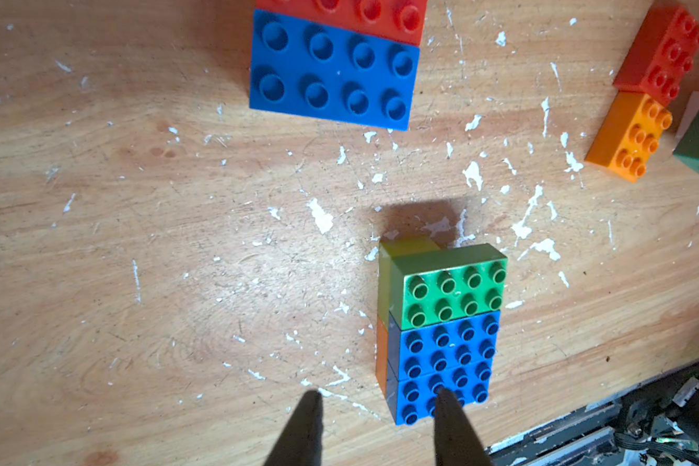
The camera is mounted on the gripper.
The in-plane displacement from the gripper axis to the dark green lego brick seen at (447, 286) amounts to 1.4in right and 1.1in down.
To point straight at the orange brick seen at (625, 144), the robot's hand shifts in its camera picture up.
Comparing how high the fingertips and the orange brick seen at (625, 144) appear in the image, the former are lower.
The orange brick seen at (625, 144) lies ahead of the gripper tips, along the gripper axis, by 6.3in.
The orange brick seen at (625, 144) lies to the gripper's right.
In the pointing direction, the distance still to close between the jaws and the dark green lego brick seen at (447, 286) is 3.4in.
